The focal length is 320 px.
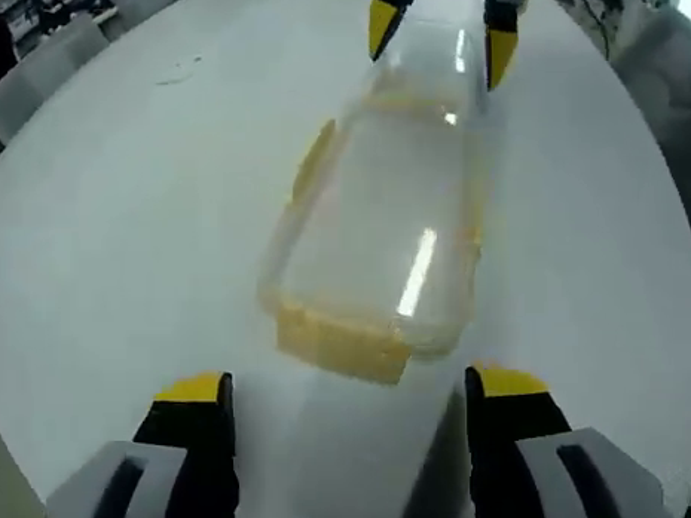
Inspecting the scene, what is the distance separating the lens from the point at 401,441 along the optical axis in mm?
124

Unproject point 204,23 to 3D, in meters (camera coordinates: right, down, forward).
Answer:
(-0.280, -0.446, 0.434)

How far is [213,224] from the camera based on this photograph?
19.0 cm

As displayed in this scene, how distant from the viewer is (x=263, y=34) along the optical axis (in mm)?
345

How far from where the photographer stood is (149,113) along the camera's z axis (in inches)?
10.80

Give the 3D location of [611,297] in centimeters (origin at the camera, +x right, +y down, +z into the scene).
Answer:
(16.2, 2.9, 14.1)

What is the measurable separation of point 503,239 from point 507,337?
5.9cm

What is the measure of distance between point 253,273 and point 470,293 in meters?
0.12

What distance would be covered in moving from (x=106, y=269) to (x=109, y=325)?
4.6cm

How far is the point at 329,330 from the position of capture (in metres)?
0.15

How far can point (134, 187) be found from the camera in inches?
8.55

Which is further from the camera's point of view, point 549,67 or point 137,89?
point 137,89

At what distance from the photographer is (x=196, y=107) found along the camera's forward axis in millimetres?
263

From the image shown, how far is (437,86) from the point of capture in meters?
0.24

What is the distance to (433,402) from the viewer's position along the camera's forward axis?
0.431 ft

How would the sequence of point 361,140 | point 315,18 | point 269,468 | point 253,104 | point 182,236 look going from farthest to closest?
point 315,18 > point 253,104 > point 361,140 > point 182,236 > point 269,468

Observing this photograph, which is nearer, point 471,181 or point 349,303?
point 349,303

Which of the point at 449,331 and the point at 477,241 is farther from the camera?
the point at 477,241

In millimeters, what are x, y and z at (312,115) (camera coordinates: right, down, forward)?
(-27, -116, 235)

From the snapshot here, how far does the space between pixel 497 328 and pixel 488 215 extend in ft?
0.23

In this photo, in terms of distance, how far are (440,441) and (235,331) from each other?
11.5 cm

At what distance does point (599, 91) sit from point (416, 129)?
0.905 feet

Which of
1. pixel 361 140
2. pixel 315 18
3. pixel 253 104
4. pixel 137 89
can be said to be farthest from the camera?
pixel 315 18
